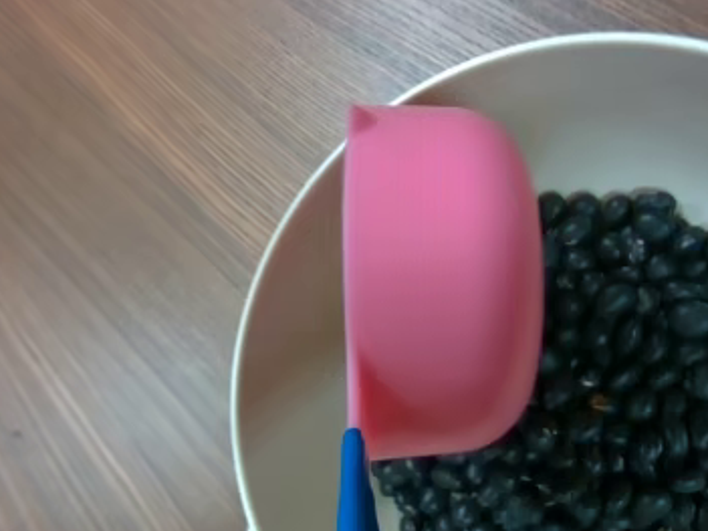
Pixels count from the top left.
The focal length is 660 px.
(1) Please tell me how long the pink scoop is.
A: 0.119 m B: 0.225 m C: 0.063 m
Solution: C
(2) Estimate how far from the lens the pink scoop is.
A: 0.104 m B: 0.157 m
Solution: A
